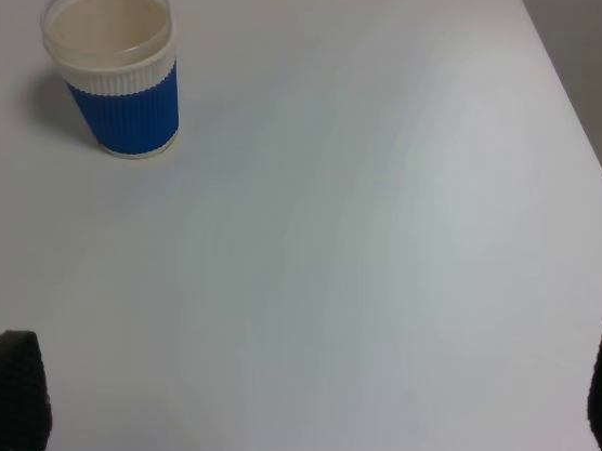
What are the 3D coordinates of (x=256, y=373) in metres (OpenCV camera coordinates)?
(-0.026, 0.085, 0.375)

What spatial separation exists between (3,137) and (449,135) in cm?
32.5

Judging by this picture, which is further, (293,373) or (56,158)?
(56,158)

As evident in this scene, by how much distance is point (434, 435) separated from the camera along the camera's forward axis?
14.12 inches

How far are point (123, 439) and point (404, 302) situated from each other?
0.18 m

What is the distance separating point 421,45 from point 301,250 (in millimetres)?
231

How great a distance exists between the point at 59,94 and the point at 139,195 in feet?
0.38

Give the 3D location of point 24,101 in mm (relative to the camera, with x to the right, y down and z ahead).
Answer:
(-207, -93, 492)

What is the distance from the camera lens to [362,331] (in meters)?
0.39

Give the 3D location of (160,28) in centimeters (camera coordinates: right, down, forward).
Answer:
(-8.6, -12.1, 40.5)

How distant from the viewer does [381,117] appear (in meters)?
0.50

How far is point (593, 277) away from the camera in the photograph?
42.4 centimetres

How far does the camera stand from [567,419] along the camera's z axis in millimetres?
367

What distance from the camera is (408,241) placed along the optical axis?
0.43 meters

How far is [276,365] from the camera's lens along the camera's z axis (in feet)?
1.24

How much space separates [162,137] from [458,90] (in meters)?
0.24

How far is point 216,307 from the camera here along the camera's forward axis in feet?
1.31

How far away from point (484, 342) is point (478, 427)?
0.05m

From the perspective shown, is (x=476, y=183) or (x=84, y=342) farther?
(x=476, y=183)

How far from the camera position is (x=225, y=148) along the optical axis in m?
0.48
